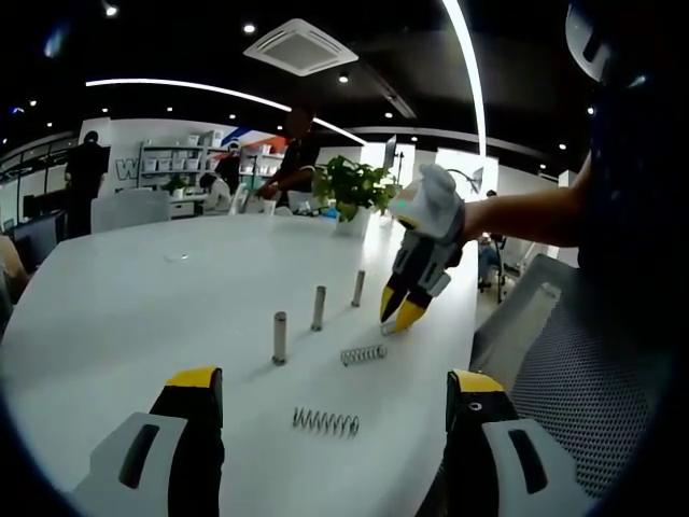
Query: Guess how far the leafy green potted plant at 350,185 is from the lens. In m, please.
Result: Roughly 0.830 m
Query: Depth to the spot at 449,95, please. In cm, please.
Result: Roughly 274.7 cm
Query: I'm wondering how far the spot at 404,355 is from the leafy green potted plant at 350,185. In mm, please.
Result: Roughly 710 mm
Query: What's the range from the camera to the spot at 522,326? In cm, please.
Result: Roughly 22.0 cm
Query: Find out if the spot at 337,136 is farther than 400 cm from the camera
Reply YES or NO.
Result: YES
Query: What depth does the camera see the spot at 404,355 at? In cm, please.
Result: Roughly 25.5 cm
